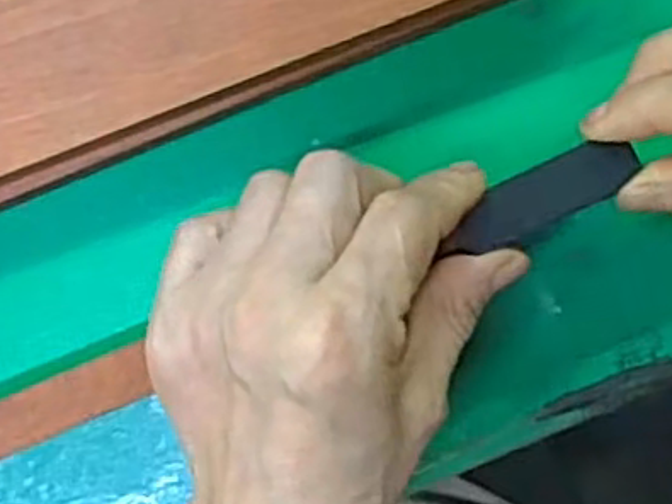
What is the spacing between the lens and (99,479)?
0.332 m

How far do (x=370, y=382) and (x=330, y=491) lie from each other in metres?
0.029

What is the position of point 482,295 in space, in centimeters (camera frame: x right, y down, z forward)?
(3.8, 1.1, 27.7)

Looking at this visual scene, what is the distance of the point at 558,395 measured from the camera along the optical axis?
12.96 inches

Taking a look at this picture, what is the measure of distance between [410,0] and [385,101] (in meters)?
0.044

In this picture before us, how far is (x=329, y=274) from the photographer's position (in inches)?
9.63

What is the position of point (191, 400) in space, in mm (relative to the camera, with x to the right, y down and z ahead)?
(-37, 38, 261)

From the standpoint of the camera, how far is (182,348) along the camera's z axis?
0.259 meters

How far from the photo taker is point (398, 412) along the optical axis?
253 mm

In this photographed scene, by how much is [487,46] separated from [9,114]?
0.154m

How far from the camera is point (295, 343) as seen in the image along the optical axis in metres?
0.236

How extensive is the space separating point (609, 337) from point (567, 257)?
2.8 centimetres

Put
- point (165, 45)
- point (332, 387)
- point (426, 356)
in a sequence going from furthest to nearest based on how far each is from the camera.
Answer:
point (165, 45), point (426, 356), point (332, 387)

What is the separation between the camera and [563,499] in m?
0.793

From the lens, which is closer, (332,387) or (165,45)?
(332,387)

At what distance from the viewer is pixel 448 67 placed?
337mm

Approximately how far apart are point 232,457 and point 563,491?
0.590 m

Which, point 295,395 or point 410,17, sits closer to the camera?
point 295,395

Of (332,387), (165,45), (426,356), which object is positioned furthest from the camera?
(165,45)

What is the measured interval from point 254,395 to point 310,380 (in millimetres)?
18

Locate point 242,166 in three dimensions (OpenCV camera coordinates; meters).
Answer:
(-0.031, -0.028, 0.333)

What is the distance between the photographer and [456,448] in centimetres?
33.1

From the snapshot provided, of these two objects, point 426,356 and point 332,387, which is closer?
point 332,387
